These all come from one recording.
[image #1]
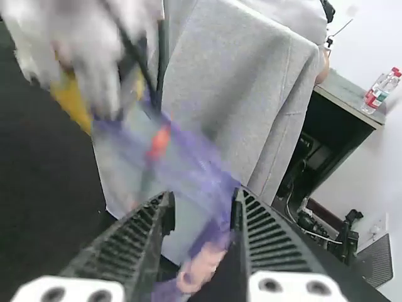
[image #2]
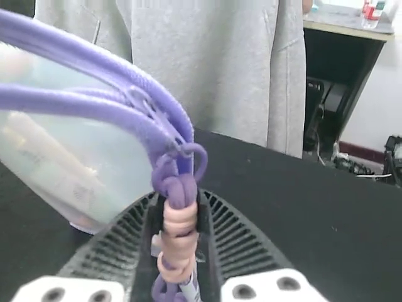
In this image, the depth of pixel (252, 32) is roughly 464 mm.
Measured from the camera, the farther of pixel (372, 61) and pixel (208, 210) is pixel (372, 61).
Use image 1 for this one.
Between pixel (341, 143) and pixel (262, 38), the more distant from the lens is pixel (341, 143).
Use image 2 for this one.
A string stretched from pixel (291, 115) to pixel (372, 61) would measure 987 mm.
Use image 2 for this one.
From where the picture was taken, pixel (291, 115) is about 542 mm away.
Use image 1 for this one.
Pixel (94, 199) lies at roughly 345 mm from the camera.
